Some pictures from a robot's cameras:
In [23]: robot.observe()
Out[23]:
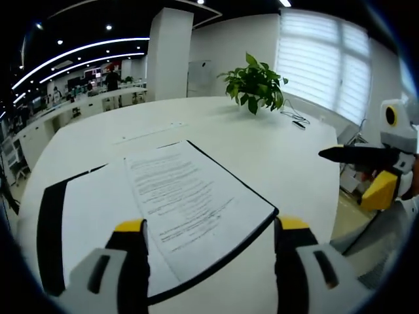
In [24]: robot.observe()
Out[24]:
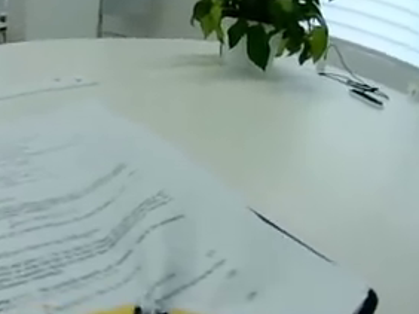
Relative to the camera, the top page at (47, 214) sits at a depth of 15 cm.
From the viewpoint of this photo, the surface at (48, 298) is 11 cm away.
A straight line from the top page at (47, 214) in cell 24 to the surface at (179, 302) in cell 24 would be 9 cm long.
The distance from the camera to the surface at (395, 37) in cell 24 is 178 cm.
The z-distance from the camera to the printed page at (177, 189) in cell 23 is 23 cm.
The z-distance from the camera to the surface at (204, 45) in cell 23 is 271 cm.
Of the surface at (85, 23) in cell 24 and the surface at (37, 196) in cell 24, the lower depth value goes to the surface at (37, 196) in cell 24.
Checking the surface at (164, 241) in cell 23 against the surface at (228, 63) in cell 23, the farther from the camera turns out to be the surface at (228, 63) in cell 23.
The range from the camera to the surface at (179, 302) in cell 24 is 12 cm.
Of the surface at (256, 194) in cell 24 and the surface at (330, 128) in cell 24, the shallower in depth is the surface at (256, 194) in cell 24.
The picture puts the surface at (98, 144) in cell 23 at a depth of 35 cm.
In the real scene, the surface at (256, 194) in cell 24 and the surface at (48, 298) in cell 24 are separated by 17 cm, point to point.
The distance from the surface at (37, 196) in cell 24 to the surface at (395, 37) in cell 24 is 232 cm.
